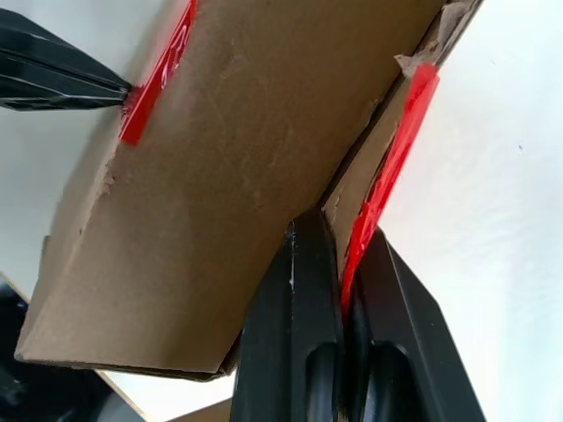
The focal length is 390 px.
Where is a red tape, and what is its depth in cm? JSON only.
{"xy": [400, 147], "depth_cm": 6.3}
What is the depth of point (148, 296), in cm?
9.2
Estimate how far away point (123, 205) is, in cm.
8.5
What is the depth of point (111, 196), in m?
0.083
